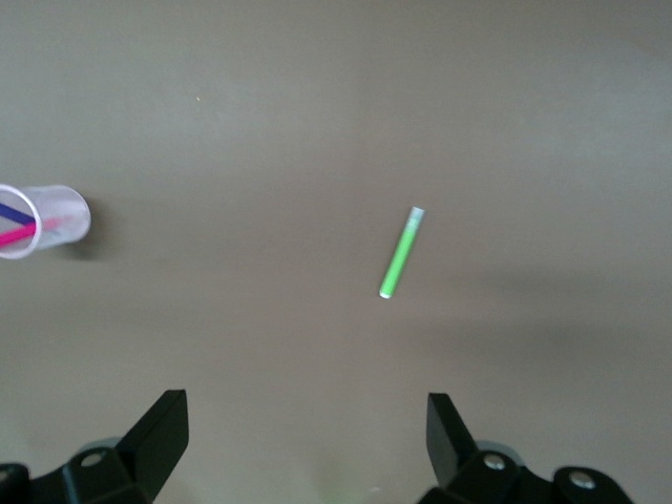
- what depth is the spot at (192, 401) at
- 635 millimetres
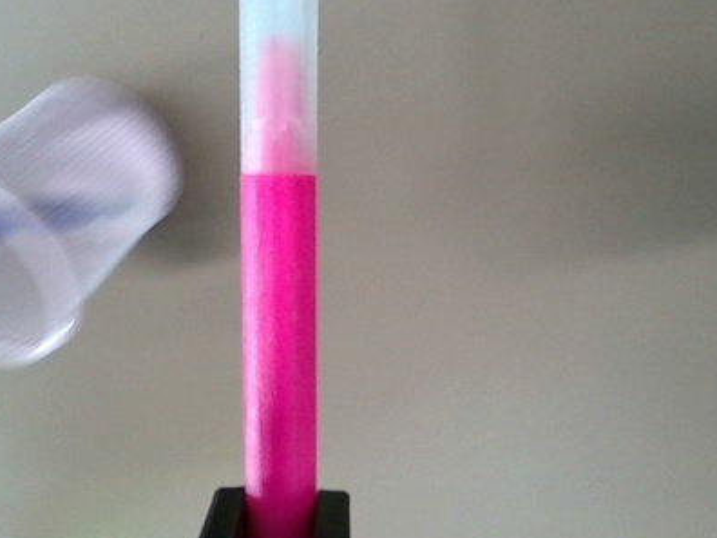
- what depth is the spot at (87, 4) at
- 294 millimetres
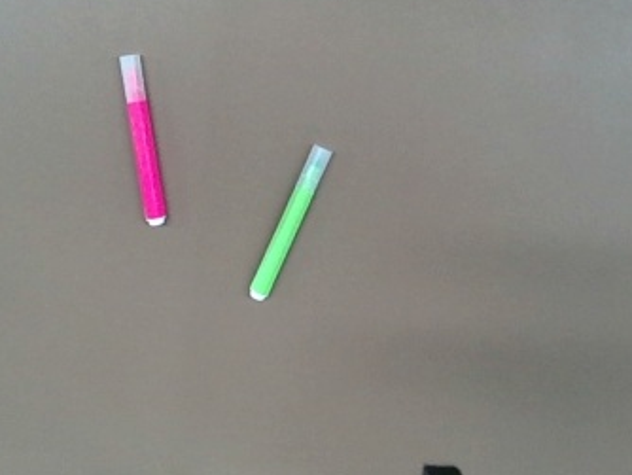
- what depth is the spot at (396, 209) at
- 587 millimetres
